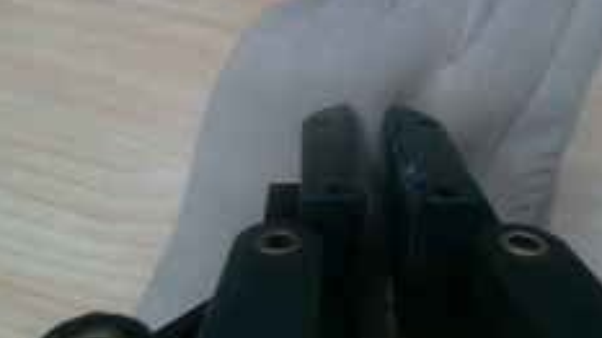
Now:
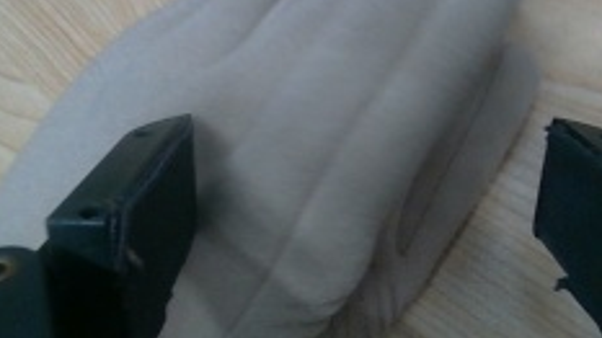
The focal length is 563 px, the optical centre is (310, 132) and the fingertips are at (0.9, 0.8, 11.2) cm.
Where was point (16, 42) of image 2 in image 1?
[125, 142]
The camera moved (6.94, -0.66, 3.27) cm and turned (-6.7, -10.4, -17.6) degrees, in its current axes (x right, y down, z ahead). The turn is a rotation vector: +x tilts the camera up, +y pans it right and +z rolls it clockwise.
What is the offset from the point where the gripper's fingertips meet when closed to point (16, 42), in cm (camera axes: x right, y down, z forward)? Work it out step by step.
Same point in image 1: (125, 142)
Lens distortion: small
Corrected for the turn = (125, 142) rotated by (6.7, 10.4, 17.6) degrees = (246, 38)
Shift in x = 246 - 16 = 230 px
Pixels from centre = 246 - 310 = -64 px
Depth = (focal length × move right - pixels from centre × move ahead) / shift = (563 × 6.94 - (-64) × 3.27) / 230 = (3907.22 - (-209.28)) / 230 = 4116.5 / 230 = 17.9 cm
Right of the camera = (x - centre x) × depth / focal length = (16 - 310) × 17.9 / 563 = -9.3 cm
Down from the camera = (y - centre y) × depth / focal length = (42 - 132) × 17.9 / 563 = -2.9 cm
From the fingertips = (right, down, depth) - fingertips = (-9.3, -2.9, 17.9) - (0.9, 0.8, 11.2) = (-10.2, -3.7, 6.7) cm
If I closed now, would that point be between the fingertips? no
